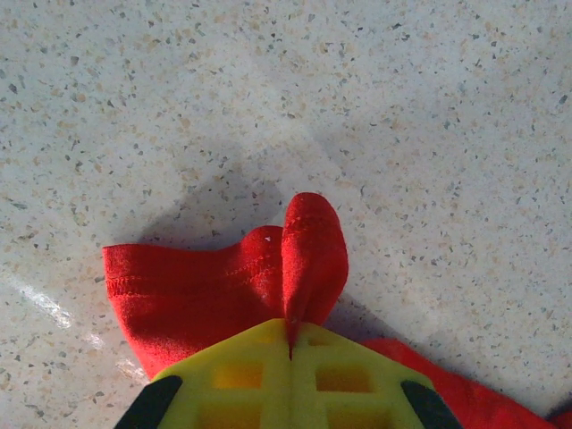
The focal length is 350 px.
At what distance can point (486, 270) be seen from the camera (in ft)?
0.613

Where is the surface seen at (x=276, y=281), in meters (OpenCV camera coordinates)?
(-0.004, 0.028, 0.143)

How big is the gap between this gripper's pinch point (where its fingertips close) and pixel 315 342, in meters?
0.016

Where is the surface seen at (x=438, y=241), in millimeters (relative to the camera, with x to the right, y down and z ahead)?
(78, 14, 178)

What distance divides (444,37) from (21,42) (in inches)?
7.01

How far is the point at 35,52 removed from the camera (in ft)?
0.427

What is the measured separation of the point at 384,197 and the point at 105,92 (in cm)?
13.0

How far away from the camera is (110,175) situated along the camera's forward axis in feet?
0.465

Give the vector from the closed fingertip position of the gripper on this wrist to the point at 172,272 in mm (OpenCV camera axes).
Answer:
(-49, -10, 52)

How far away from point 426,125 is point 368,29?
5.2 cm

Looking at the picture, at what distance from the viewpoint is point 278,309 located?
0.469ft

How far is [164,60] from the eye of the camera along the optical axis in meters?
0.140

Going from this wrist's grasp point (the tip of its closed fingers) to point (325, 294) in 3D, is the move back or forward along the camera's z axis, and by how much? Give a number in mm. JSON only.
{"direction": "forward", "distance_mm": 23}

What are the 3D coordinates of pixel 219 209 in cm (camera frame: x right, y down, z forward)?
(-2.9, -0.2, 15.3)

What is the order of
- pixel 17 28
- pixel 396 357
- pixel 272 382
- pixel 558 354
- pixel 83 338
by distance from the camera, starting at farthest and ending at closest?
pixel 558 354 → pixel 396 357 → pixel 83 338 → pixel 17 28 → pixel 272 382

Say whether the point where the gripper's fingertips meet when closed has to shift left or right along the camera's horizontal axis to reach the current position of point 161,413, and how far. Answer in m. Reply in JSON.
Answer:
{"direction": "left", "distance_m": 0.021}

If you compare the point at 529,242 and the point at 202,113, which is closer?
the point at 202,113

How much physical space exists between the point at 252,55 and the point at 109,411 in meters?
0.170

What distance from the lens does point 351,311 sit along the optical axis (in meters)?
0.173

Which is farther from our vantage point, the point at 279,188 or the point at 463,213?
the point at 463,213

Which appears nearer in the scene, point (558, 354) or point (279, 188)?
point (279, 188)

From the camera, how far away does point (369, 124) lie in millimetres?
161

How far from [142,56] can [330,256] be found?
10.8 cm

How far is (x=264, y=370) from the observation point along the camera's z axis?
0.067 metres

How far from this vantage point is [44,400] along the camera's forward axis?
0.489ft

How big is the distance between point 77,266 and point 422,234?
159 millimetres

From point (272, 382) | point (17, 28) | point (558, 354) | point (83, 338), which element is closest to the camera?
point (272, 382)
